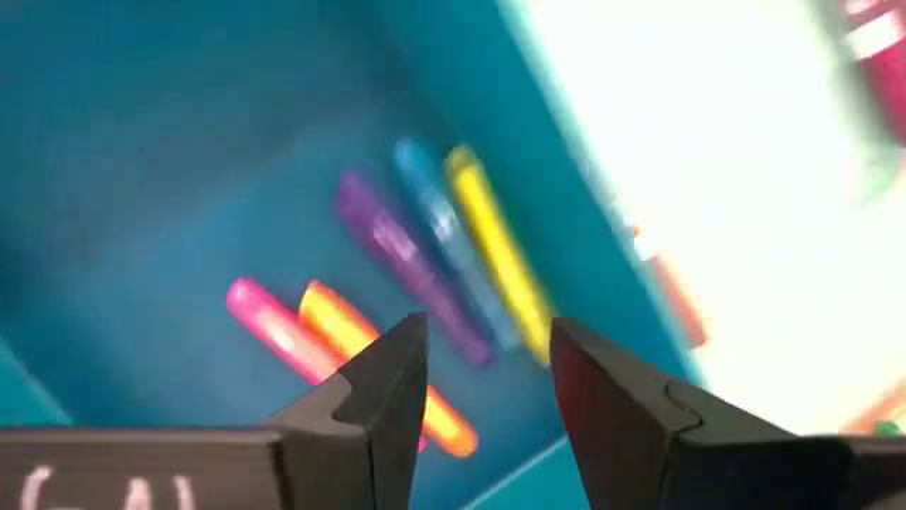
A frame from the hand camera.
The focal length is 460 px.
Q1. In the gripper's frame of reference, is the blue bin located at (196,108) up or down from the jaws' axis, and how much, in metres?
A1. 0.05 metres up.

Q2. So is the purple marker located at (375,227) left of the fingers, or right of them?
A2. Left.

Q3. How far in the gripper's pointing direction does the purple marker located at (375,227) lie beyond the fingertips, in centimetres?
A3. 5 centimetres.

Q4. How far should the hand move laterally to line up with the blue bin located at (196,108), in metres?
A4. 0.10 metres left.

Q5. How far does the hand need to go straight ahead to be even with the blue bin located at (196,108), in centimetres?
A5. 6 centimetres.

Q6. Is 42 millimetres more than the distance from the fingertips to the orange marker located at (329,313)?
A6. No.

